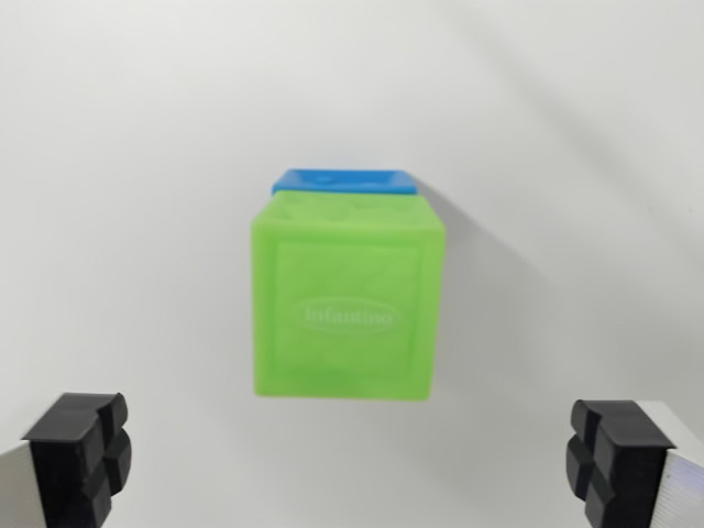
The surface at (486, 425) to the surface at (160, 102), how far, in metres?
Approximately 0.218 metres.
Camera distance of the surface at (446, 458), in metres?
It's roughly 0.290 metres from the lens.
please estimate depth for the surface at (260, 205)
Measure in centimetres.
25.3 centimetres, roughly.
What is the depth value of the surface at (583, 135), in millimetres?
246 millimetres from the camera.
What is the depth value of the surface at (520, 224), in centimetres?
The depth is 25.7 centimetres.
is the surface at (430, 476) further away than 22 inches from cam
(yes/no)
No.
